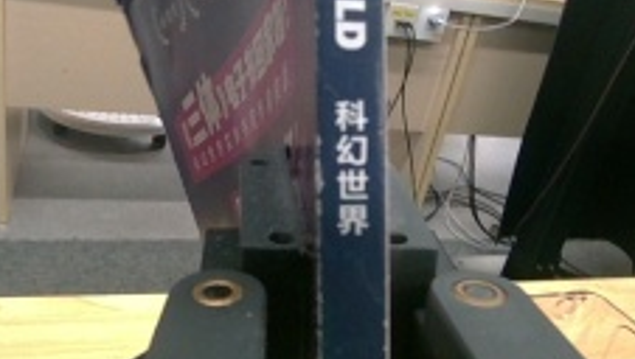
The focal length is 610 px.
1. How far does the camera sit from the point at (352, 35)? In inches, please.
It's 2.5 in away.
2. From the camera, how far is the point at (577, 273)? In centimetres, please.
Looks like 177.6 cm.
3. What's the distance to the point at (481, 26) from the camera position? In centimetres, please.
That's 168.1 cm.
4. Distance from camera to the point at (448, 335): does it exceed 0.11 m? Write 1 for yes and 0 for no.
0
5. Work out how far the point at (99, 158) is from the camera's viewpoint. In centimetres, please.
About 188.3 cm from the camera.
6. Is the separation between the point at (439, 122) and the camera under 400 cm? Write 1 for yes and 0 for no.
1
